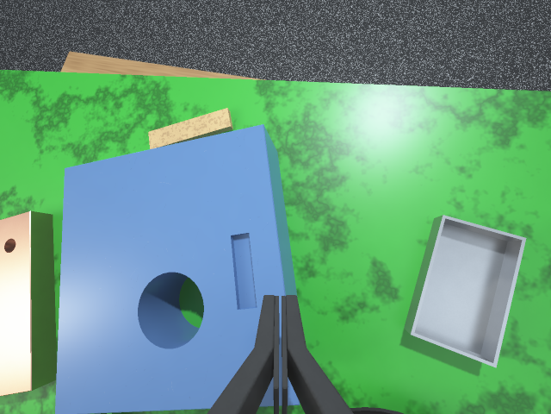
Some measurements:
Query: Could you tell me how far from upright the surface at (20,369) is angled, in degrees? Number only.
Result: 90
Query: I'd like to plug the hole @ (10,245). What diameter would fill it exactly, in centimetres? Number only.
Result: 1.1
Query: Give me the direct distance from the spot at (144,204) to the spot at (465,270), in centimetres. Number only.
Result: 20.4
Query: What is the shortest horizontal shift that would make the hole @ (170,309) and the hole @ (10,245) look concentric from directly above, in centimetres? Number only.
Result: 16.6
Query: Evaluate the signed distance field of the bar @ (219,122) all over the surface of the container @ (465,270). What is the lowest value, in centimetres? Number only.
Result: 16.0
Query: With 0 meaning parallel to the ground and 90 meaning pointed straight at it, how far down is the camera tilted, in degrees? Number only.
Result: 74
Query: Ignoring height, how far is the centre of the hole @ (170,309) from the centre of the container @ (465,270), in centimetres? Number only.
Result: 16.7
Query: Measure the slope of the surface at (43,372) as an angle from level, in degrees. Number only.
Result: 90
